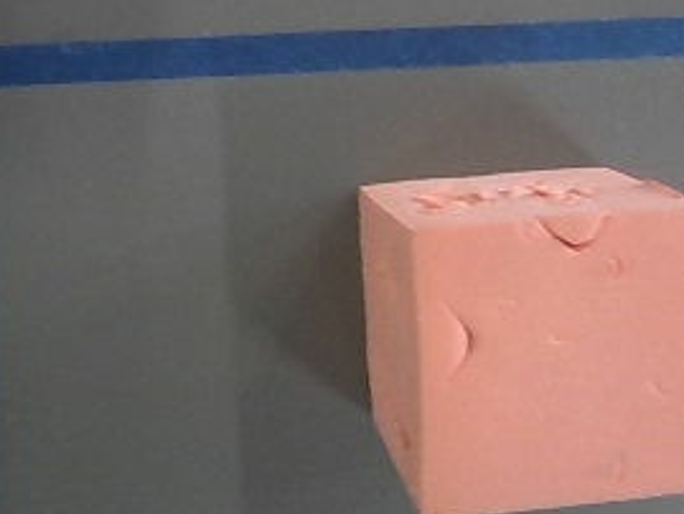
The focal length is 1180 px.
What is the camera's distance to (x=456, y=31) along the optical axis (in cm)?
26.7

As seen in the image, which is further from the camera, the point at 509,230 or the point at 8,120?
the point at 8,120

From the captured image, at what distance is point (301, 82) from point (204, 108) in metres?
0.023

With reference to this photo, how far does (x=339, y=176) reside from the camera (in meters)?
0.270

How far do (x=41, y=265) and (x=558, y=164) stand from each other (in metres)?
0.121

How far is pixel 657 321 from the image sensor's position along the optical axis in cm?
21.9

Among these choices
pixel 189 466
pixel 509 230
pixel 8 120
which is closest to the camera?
pixel 509 230

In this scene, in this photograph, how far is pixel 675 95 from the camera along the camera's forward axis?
0.914ft

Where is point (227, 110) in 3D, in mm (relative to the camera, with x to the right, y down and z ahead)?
(-26, -33, 263)

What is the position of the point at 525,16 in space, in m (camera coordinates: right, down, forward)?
(0.042, -0.055, 0.269)

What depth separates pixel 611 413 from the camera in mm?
221

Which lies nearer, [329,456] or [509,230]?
[509,230]

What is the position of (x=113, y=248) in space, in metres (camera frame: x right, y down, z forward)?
(-0.052, -0.002, 0.265)

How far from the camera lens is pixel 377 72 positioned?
0.266m

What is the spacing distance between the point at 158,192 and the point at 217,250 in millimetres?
19

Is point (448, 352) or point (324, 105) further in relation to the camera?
point (324, 105)

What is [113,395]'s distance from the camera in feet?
0.891

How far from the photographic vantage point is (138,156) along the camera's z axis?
26.1 centimetres

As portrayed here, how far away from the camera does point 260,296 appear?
272mm

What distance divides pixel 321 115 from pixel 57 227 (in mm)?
65

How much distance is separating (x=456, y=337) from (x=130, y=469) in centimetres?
9.8

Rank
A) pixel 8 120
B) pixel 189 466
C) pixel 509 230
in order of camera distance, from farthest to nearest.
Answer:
1. pixel 189 466
2. pixel 8 120
3. pixel 509 230

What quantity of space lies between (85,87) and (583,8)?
0.377 feet
